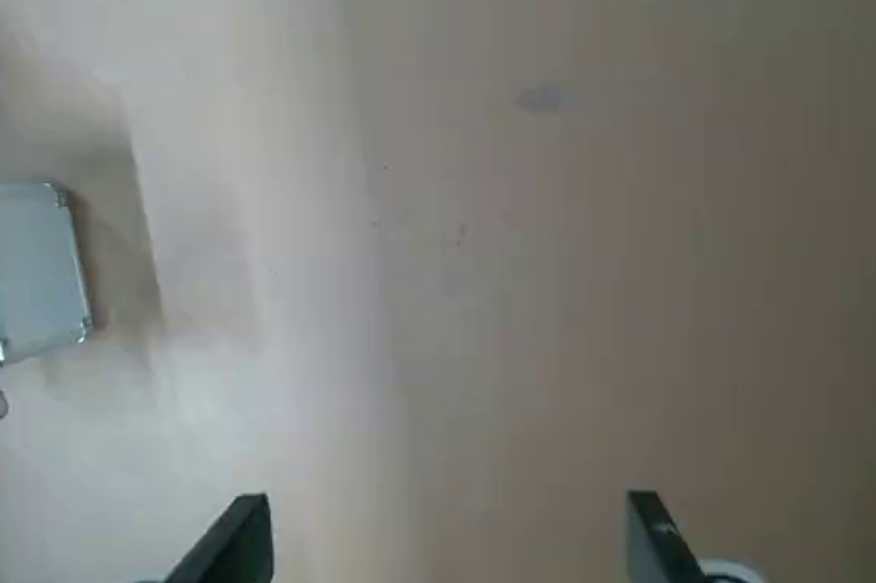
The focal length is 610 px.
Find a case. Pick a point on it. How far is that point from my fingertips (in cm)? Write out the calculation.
Where the fingertips would meet: at (453, 498), depth ≈ 15.6 cm
Case: at (27, 274), depth ≈ 55.3 cm
Forward = object depth - fingertip depth = 55.3 - 15.6 = 39.7 cm
Right of the fingertips ≈ -41.0 cm
Down from the fingertips ≈ -6.4 cm
Distance = sqrt(forward^2 + right^2 + down^2) = sqrt(39.7^2 + (-41.0)^2 + (-6.4)^2) = 57.4 cm
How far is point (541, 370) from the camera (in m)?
0.610
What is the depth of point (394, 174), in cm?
59.0
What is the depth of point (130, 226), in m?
0.617
